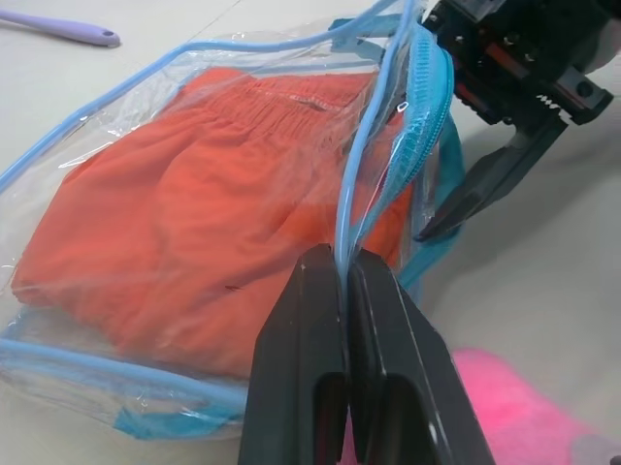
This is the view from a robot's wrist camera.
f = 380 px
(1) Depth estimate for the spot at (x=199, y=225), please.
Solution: 146 millimeters
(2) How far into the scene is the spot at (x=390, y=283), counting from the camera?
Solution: 75 millimeters
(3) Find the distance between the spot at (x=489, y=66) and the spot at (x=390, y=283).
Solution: 127 millimeters
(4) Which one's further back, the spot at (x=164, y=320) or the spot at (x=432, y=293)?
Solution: the spot at (x=432, y=293)
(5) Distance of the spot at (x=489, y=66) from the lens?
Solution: 156 millimeters
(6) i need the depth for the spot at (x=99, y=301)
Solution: 144 millimeters
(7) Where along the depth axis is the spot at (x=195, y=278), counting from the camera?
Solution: 131 millimeters
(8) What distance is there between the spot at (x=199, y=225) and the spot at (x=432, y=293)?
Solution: 95 millimeters
